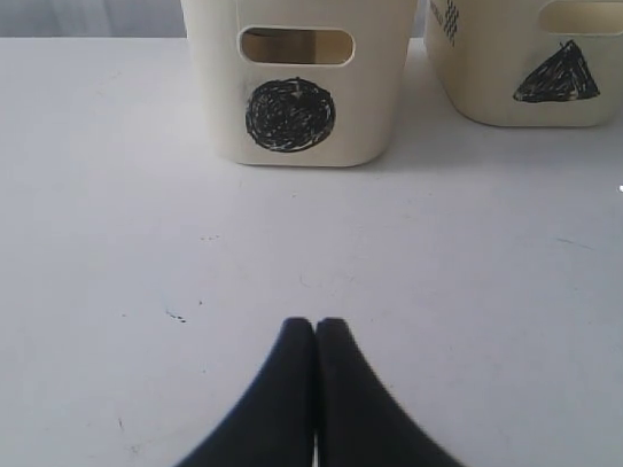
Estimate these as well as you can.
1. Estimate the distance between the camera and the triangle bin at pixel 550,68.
46.2 centimetres
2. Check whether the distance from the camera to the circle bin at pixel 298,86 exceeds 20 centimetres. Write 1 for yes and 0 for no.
1
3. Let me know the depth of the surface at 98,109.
52.9 centimetres
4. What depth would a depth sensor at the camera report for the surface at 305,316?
33.1 centimetres
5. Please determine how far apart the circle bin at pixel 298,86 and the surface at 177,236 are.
13.4 centimetres
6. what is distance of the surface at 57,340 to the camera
31.2 centimetres
